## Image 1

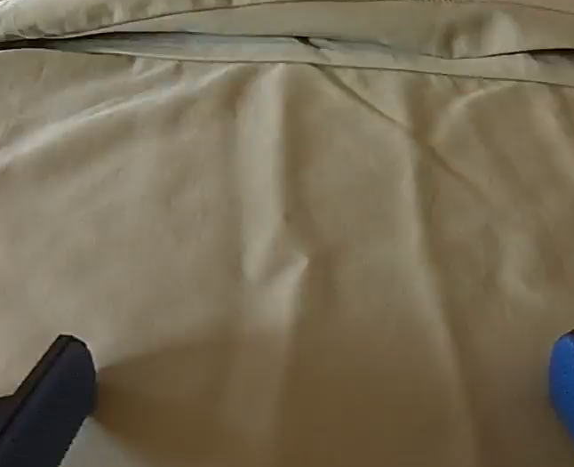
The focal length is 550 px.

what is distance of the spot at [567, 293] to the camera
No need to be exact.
13 cm
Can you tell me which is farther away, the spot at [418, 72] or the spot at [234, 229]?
the spot at [418, 72]
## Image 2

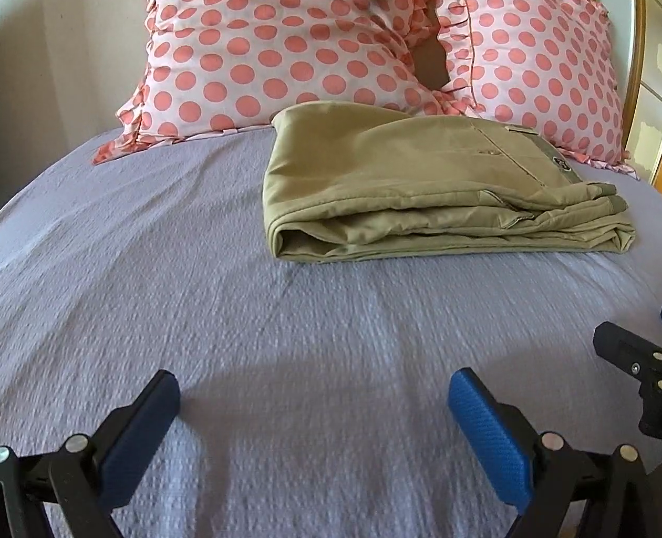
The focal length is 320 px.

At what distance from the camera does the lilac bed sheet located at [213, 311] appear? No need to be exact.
13 cm
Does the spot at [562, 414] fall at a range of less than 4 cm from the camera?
no
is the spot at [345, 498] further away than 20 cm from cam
no
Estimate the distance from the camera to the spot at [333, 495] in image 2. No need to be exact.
8 cm
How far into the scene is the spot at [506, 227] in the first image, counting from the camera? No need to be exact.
15 cm
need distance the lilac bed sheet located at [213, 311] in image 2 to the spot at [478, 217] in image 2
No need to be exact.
14 cm
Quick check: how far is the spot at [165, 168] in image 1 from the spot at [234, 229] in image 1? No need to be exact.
4 cm
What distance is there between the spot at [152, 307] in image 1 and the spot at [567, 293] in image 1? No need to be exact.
11 cm
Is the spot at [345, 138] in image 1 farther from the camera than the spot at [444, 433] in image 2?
yes
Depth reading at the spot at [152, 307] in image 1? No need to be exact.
13 cm
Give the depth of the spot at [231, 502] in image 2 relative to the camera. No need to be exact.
8 cm
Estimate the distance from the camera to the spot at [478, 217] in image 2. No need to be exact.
16 cm
